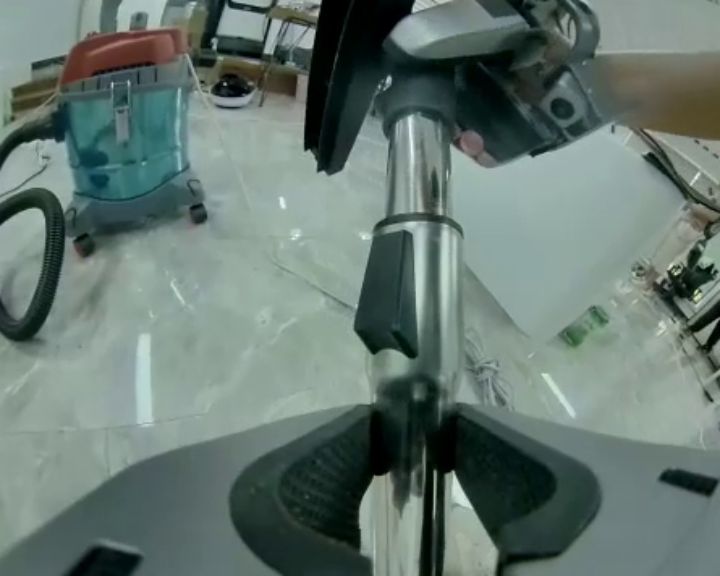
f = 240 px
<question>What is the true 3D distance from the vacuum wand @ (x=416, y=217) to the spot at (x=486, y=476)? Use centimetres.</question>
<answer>approx. 11.7 centimeters</answer>
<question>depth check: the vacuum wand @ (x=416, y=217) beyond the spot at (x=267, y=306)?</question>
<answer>no</answer>
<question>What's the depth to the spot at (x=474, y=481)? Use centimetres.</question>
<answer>approx. 8.2 centimeters</answer>
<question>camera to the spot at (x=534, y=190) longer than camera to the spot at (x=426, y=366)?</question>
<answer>yes</answer>
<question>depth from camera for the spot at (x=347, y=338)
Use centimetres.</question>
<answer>approx. 47.1 centimeters</answer>
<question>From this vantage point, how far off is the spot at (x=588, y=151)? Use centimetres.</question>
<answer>approx. 40.1 centimeters</answer>
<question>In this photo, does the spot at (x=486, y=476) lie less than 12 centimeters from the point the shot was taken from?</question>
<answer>yes</answer>
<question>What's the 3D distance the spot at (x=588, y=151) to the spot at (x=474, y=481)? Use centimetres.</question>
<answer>approx. 74.6 centimeters</answer>
